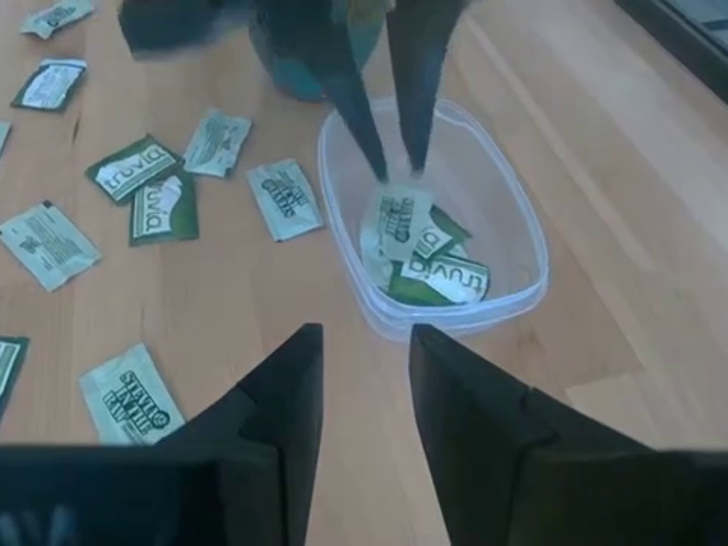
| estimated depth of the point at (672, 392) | 0.255 m. |
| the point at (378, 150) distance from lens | 0.218 m. |
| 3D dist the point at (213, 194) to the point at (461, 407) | 0.256 m. |
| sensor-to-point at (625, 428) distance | 0.242 m. |
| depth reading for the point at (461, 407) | 0.078 m. |
